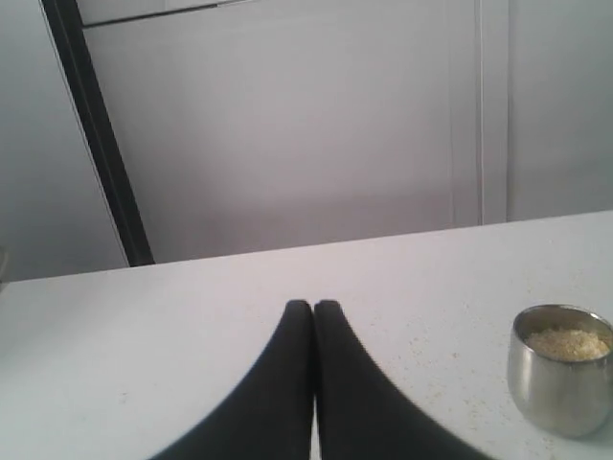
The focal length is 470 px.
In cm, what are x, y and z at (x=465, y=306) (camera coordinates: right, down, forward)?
(17.0, 10.4, 50.6)

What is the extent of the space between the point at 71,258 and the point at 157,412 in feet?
2.41

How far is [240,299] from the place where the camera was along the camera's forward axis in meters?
0.59

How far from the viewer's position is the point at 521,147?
1.04 m

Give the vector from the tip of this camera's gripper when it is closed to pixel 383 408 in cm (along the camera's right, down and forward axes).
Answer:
(1.0, -0.2, -4.8)

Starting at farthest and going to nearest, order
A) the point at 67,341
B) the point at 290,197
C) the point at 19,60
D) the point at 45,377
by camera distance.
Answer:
the point at 290,197 → the point at 19,60 → the point at 67,341 → the point at 45,377

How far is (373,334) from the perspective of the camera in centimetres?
48.2

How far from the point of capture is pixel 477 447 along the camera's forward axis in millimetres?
344

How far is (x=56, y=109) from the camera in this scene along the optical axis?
0.93m

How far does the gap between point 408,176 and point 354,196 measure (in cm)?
12.8

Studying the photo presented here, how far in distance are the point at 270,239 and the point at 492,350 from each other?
2.419 feet

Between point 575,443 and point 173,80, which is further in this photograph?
point 173,80

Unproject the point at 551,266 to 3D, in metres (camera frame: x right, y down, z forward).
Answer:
(0.285, 0.067, 0.552)

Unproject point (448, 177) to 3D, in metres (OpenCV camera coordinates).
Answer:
(0.322, -0.070, 1.063)

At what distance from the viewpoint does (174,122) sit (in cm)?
102.7

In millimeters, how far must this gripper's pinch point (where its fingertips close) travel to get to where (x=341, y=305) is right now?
430

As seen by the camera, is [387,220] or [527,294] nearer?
[527,294]

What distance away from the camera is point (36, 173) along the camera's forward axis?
978 mm

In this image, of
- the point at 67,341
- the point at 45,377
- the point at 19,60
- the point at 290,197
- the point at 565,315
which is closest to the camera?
the point at 565,315

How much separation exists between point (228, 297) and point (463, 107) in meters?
0.68

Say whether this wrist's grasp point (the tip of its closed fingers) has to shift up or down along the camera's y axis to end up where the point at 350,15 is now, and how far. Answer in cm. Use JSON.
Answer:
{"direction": "up", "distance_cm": 41.4}

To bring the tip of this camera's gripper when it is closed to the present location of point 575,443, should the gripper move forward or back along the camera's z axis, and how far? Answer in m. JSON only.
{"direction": "forward", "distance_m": 0.214}

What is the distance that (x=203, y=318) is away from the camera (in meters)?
0.56

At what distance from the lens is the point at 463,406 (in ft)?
1.25

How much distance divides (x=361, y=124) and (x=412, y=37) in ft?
0.65

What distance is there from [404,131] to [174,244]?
602 mm
